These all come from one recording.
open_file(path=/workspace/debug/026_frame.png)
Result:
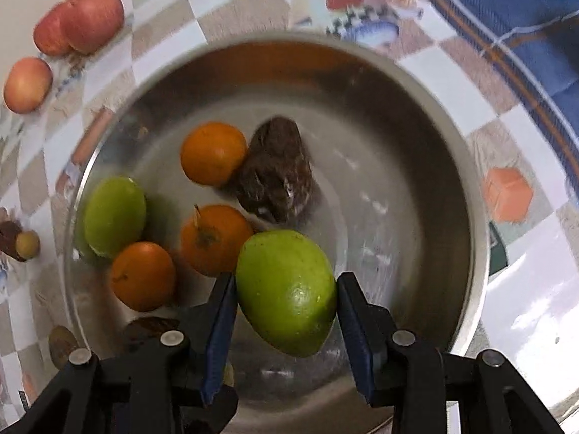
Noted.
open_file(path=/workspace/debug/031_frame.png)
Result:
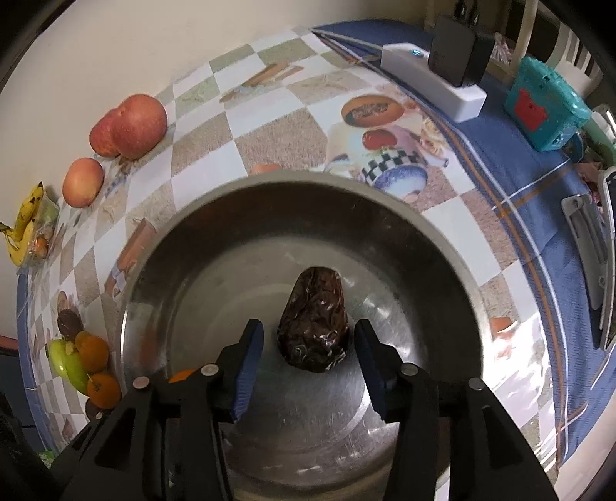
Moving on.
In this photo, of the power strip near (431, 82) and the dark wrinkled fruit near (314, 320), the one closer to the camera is the dark wrinkled fruit.
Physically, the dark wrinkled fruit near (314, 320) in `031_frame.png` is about 5.4 centimetres in length.
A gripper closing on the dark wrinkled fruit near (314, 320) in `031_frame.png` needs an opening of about 3.4 centimetres.
